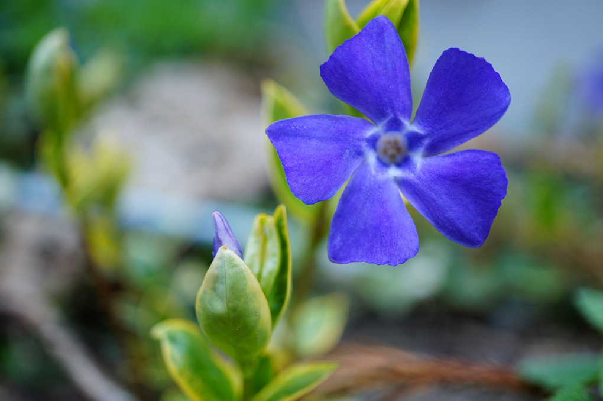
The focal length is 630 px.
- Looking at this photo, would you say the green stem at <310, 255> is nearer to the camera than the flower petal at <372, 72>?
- no
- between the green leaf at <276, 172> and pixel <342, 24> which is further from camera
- The more distant is the green leaf at <276, 172>.
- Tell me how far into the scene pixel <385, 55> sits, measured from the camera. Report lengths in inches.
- Close to 3.8 in.
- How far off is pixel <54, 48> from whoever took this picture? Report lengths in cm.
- Roughly 13.0 cm.
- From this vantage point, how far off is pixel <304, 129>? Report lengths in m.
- It's 0.095 m away.
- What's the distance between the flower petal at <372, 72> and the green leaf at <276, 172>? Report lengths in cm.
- roughly 3.8 cm
